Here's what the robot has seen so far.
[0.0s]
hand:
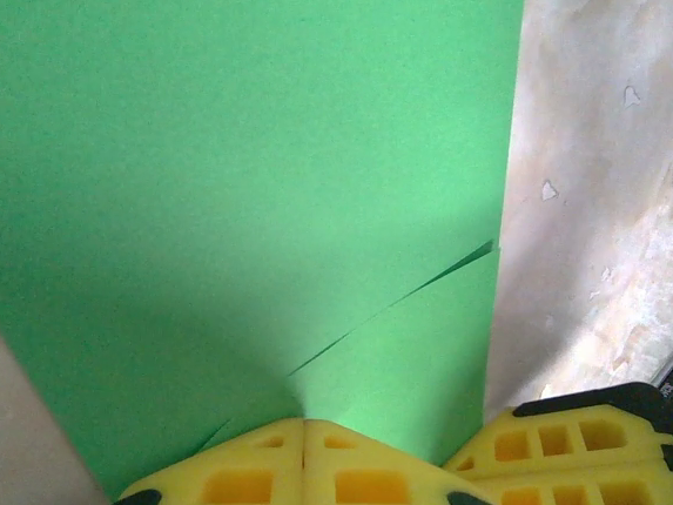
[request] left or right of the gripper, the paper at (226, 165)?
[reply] Left, that's it.
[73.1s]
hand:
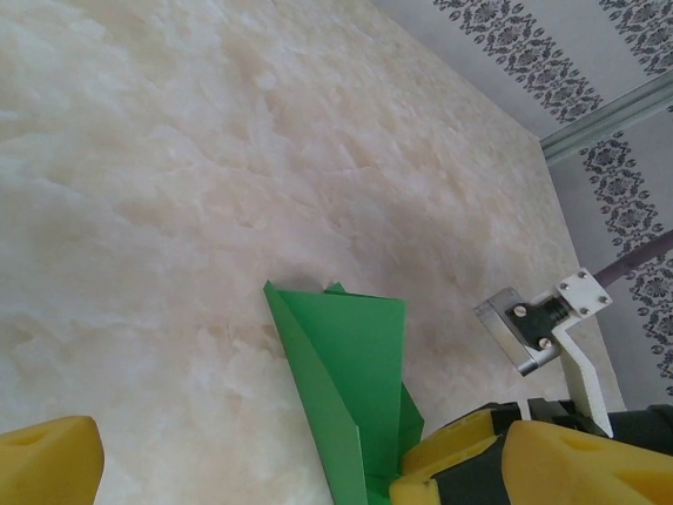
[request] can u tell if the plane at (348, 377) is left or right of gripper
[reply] Hmm, right.
